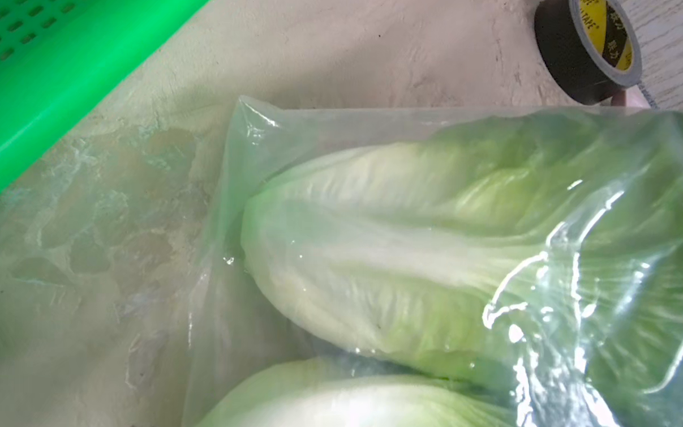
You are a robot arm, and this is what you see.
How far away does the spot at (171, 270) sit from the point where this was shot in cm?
16.2
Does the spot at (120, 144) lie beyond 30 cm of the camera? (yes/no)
no
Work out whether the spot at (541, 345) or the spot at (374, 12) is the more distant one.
spot at (374, 12)
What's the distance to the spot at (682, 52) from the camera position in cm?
47.2
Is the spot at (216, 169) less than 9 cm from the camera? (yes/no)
no
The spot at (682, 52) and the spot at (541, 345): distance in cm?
48.2
